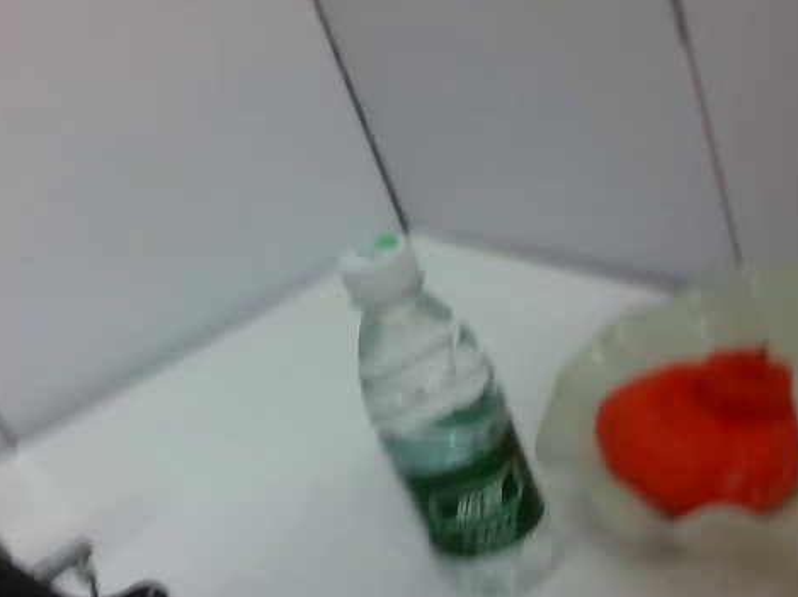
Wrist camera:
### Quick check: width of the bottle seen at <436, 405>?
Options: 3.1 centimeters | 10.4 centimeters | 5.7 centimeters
5.7 centimeters

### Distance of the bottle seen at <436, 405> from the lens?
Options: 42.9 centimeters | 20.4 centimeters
42.9 centimeters

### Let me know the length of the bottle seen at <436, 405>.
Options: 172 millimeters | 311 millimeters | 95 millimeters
172 millimeters

